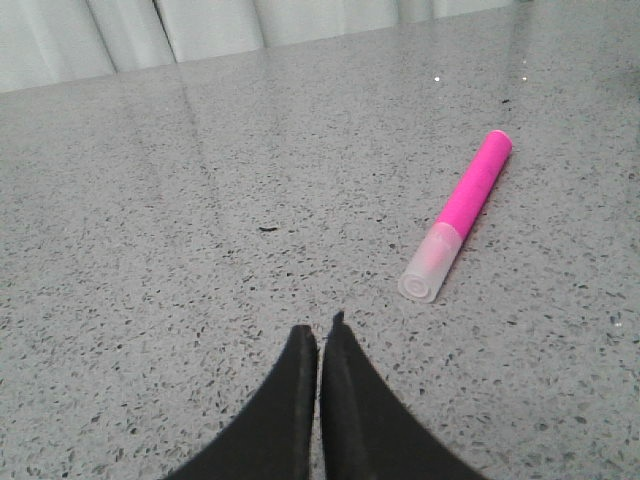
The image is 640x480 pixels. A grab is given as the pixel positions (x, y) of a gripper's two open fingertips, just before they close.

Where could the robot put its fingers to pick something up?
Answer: [[434, 194], [510, 206]]

